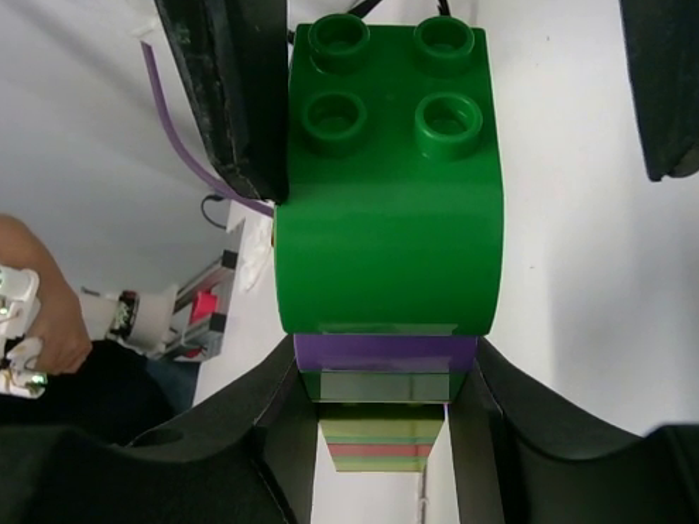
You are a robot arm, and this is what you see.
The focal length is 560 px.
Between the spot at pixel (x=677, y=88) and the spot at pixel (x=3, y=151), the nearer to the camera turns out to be the spot at pixel (x=677, y=88).
